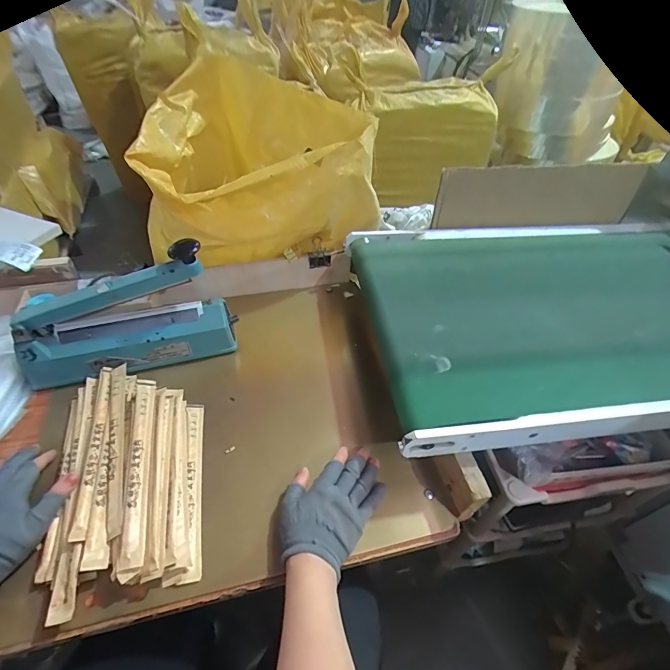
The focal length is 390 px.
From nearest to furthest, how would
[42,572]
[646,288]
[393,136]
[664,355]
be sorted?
[42,572]
[664,355]
[646,288]
[393,136]

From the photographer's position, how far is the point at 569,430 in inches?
18.75

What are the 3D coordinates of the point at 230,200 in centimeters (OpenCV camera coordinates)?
(-16.0, -20.4, 58.8)

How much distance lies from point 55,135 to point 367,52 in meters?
1.354

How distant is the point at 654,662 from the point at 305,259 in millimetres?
1055

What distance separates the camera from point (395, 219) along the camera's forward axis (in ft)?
3.406

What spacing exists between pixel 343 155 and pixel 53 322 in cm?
49.0

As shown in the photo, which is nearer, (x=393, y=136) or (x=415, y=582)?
(x=415, y=582)

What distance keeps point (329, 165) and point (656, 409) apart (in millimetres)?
552

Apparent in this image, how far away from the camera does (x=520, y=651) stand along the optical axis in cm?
80.0

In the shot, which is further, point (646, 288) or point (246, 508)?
point (646, 288)

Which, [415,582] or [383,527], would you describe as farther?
[415,582]

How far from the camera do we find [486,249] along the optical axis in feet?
2.231

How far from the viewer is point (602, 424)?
0.479 m

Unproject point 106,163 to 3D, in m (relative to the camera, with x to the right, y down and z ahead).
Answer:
(-1.284, -0.963, 2.176)

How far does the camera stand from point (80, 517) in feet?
1.427

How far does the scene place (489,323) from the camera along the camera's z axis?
56.4 centimetres

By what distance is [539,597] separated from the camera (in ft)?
2.789

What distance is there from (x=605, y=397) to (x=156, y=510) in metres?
0.565

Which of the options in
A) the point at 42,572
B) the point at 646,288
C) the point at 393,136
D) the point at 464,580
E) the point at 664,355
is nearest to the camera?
the point at 42,572

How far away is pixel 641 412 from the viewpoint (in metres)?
0.479

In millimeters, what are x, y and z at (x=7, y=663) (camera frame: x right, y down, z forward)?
(-595, 596, 703)

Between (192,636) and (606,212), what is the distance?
982 mm
